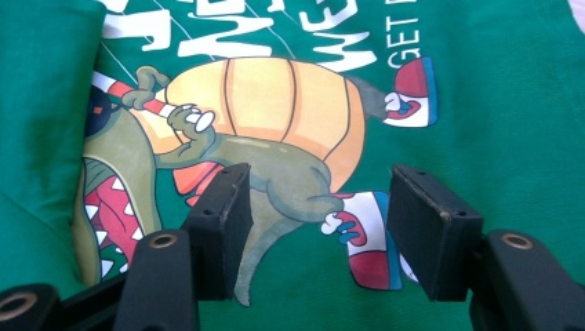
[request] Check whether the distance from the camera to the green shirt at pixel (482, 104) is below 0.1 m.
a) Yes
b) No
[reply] b
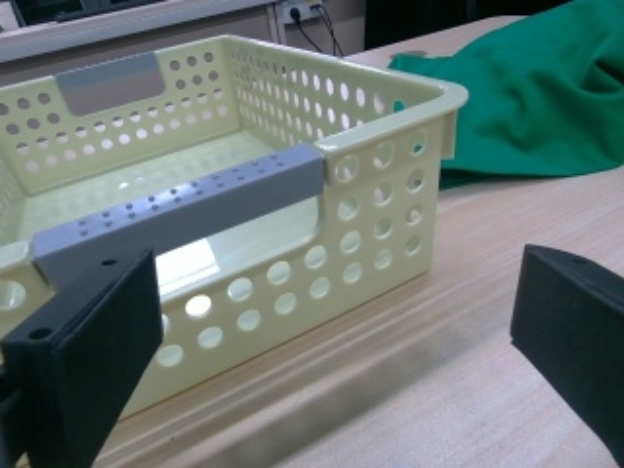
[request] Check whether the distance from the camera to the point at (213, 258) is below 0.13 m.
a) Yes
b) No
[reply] b
